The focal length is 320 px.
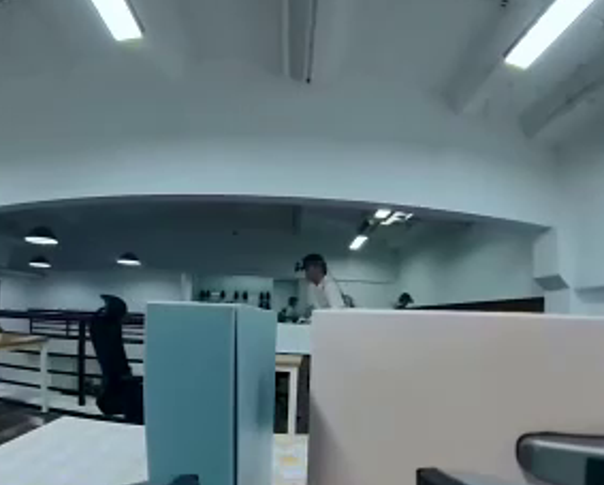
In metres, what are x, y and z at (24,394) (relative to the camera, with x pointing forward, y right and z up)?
(2.545, -2.995, -1.459)

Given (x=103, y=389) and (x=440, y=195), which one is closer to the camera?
(x=103, y=389)

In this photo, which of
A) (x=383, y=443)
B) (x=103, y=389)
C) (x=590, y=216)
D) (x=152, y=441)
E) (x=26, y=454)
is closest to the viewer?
(x=152, y=441)

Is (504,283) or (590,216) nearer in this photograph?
(590,216)

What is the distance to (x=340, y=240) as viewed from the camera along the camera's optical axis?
5697mm

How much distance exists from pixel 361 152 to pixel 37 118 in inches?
137.91

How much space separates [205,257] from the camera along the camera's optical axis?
543.8cm

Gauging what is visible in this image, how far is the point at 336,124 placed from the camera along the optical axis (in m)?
3.07

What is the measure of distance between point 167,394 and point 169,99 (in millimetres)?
3499

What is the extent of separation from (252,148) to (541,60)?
2.65 metres

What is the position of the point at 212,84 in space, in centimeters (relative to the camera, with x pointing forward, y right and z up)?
(310.4, -86.9, 158.6)

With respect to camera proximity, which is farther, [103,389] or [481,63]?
[481,63]

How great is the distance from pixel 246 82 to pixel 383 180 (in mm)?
1634

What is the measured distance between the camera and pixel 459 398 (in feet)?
0.63

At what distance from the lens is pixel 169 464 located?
0.16 meters

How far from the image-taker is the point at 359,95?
3.13 m

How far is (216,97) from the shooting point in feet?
10.12

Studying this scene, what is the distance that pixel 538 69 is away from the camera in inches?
95.17

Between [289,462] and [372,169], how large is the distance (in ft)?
9.00

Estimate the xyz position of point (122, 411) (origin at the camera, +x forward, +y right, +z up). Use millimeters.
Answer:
(1779, -1212, -1074)

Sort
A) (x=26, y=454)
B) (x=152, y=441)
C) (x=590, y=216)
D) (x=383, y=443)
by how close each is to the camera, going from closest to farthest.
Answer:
1. (x=152, y=441)
2. (x=383, y=443)
3. (x=26, y=454)
4. (x=590, y=216)

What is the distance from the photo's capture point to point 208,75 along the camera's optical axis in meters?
3.12

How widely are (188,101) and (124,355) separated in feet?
7.93
